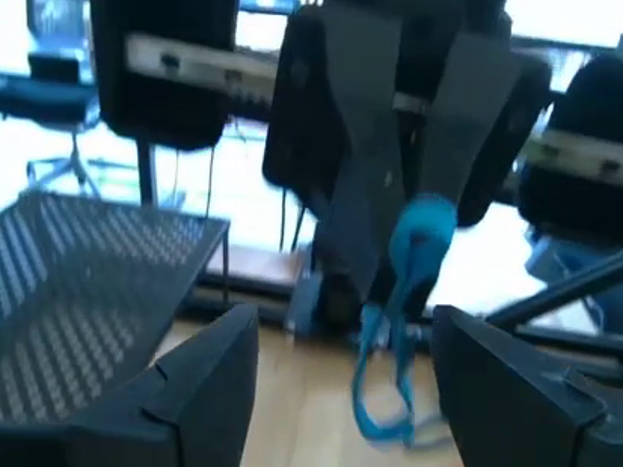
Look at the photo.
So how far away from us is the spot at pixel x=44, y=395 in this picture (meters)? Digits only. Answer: 0.308
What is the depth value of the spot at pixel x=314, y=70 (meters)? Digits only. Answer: 0.136
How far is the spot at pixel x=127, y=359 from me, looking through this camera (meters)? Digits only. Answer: 0.342
